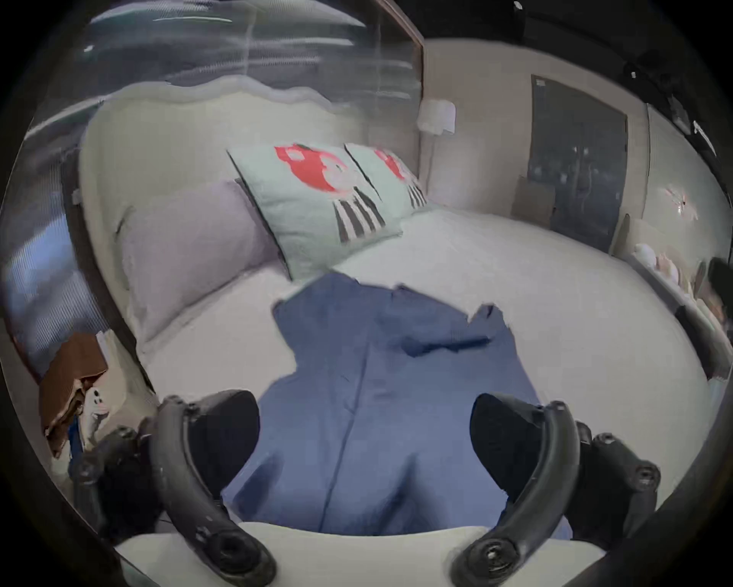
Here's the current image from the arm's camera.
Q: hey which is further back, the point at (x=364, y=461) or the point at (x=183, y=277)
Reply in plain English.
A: Farther: the point at (x=183, y=277)
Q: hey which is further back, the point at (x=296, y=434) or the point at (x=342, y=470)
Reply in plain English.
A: Farther: the point at (x=296, y=434)
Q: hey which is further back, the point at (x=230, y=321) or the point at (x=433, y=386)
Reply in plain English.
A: Farther: the point at (x=230, y=321)
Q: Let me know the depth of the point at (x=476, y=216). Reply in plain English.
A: Looks like 41.2 inches.
